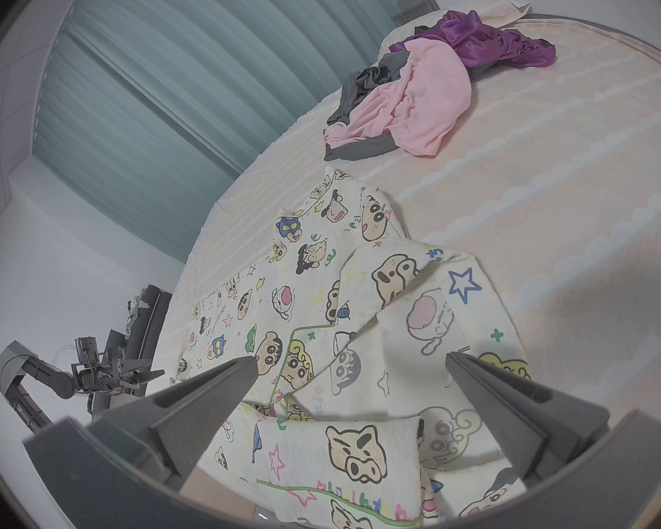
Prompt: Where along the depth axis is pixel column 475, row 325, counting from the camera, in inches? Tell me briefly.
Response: Pixel column 475, row 325 has a depth from the camera of 4.5in.

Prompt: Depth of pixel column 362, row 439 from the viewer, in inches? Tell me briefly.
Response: Pixel column 362, row 439 lies at roughly 4.1in from the camera.

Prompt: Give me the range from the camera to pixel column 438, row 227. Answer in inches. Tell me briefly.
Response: The distance from the camera to pixel column 438, row 227 is 6.8in.

